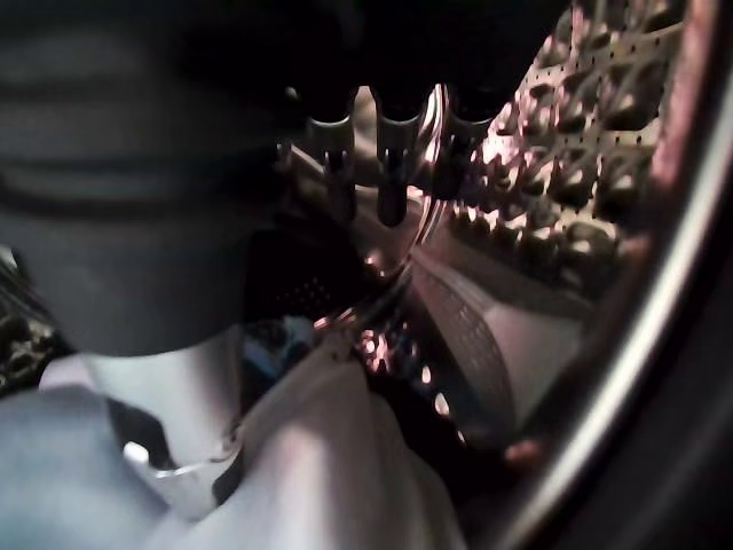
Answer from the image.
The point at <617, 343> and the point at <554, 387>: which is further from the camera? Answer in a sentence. The point at <554, 387> is more distant.
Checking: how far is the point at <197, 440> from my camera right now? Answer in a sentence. The point at <197, 440> sits about 74 mm away.
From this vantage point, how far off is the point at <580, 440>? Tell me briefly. 99 mm or so.
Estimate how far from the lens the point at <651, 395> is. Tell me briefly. Roughly 90 mm from the viewpoint.
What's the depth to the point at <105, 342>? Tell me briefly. 61 mm.
